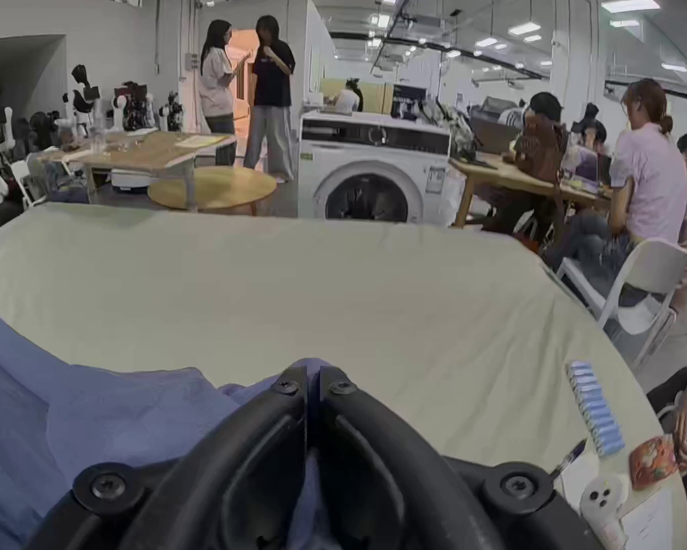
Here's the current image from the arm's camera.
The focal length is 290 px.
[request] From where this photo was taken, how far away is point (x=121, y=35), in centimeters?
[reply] 275.9
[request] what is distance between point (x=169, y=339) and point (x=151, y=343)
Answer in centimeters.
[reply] 3.2
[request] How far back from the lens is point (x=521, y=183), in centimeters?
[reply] 99.0
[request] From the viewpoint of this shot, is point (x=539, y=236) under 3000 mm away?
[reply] Yes.
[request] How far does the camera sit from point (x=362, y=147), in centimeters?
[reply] 99.5
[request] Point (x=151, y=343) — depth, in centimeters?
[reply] 39.0
